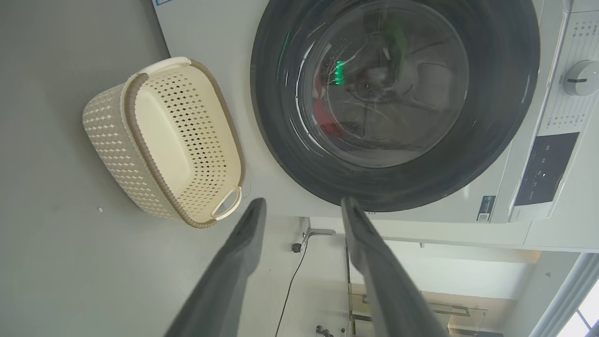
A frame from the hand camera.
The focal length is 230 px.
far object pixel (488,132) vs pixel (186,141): Pixel (186,141)
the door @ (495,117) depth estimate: 33.6 cm
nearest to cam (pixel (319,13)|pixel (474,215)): Pixel (319,13)
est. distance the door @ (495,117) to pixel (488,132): 2.4 cm
